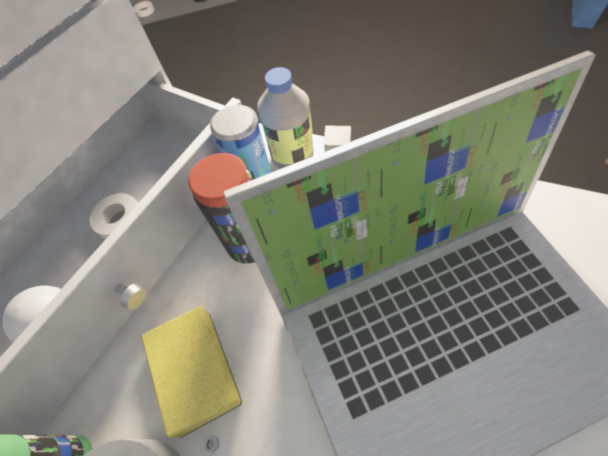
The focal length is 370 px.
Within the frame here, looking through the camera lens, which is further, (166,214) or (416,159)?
(166,214)

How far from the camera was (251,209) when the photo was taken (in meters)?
0.278

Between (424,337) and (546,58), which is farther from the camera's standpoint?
(546,58)

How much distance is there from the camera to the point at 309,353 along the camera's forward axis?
0.388 m

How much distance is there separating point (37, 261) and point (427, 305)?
0.493 meters

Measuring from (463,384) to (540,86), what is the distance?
10.97 inches

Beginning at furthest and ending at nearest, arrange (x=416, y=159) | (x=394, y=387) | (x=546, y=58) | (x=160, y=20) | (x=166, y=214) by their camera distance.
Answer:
(x=160, y=20) > (x=546, y=58) > (x=166, y=214) > (x=394, y=387) > (x=416, y=159)

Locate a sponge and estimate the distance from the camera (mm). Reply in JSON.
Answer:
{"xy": [189, 372], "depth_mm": 372}

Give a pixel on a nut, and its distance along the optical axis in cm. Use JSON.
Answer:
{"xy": [207, 444], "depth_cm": 36.1}

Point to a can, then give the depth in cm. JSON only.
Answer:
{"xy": [241, 138], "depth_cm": 38.9}

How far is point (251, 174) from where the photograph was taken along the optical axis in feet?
1.447

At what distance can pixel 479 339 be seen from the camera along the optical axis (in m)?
0.378

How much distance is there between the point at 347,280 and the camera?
16.03 inches

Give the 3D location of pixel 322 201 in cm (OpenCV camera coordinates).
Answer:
(1.5, -2.2, 30.1)

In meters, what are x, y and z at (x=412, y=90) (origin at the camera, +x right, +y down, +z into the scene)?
(0.428, -0.545, 1.449)

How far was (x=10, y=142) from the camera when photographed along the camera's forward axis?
1.187ft

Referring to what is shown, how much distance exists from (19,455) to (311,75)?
1526 mm

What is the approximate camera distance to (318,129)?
4.569 ft

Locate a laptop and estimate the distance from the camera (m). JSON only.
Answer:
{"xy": [435, 280], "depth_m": 0.413}

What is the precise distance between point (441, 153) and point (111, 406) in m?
0.418

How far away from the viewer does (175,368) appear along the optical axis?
14.76 inches
